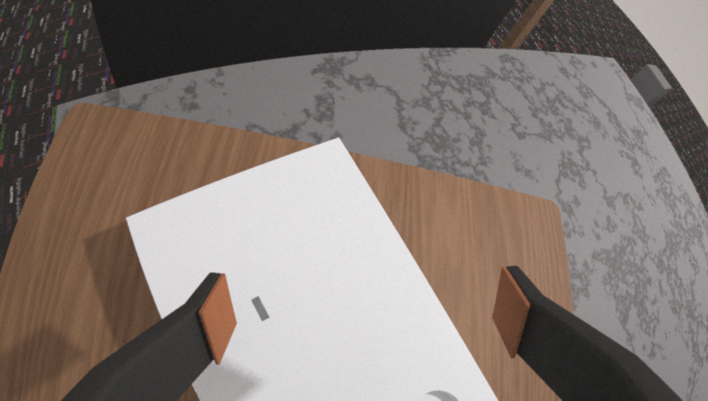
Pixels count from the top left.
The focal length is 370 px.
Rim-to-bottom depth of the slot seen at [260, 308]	0.7 cm
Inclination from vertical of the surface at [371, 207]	90°
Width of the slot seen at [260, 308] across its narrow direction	0.5 cm
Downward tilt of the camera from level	60°
